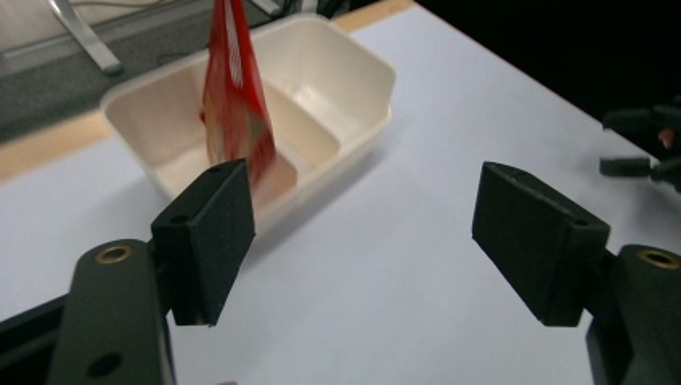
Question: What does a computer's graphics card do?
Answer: It processes and produces the images shown on the screen.

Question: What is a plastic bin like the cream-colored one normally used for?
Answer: It is used for holding and sorting small items.

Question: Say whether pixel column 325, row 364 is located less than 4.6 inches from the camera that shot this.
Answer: Nope

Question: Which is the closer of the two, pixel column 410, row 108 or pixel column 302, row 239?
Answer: pixel column 302, row 239

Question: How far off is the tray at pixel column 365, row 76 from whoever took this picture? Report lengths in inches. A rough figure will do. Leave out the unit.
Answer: 14

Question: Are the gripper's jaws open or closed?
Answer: Open

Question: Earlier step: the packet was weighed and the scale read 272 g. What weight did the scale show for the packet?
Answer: 272 g

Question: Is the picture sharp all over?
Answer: No, parts of it are blurry, especially the red packet.

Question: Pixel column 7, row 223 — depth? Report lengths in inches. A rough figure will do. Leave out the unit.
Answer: 12

